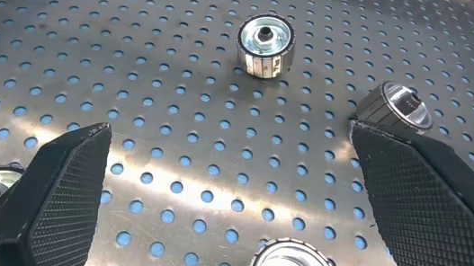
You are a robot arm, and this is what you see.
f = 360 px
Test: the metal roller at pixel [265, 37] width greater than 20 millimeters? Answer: yes
